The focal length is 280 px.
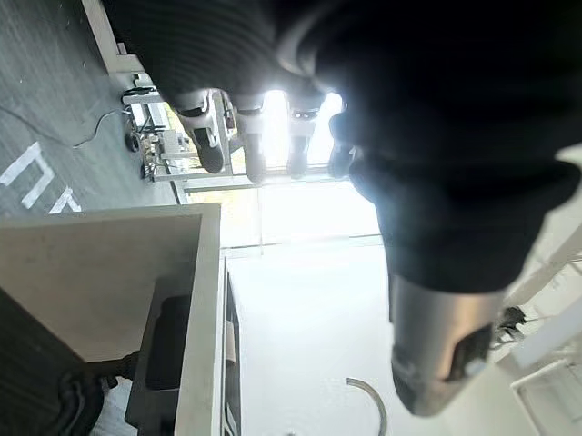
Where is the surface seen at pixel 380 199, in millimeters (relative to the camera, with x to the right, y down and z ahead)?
(22, -9, 73)

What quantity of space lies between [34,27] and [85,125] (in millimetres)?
416

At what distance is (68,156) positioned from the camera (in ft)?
4.073

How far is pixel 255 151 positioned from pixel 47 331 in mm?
1306

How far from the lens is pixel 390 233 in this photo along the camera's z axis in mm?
76

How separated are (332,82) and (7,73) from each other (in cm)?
141.2

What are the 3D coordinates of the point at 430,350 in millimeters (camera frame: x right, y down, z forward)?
(43, 37, 92)

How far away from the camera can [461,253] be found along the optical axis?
0.223 ft

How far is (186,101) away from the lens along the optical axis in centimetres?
10.9

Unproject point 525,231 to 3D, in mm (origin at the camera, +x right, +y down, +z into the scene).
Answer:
(52, -1, 65)

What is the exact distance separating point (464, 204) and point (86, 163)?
5.648ft

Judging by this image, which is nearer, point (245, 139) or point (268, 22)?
point (268, 22)

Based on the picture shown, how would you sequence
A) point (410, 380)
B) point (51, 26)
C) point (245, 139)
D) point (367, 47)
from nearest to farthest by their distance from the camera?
point (367, 47)
point (410, 380)
point (245, 139)
point (51, 26)

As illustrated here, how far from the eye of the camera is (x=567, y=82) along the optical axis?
0.048 meters

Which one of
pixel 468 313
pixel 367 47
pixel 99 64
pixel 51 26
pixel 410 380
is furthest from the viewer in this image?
pixel 99 64

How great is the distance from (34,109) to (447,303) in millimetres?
1503

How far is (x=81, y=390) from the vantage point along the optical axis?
2.268 feet

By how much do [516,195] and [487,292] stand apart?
0.085 feet

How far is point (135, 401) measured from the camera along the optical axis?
54.8 cm

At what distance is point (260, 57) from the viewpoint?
0.249ft

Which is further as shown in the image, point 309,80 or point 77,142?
point 77,142

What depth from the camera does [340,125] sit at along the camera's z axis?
0.224ft
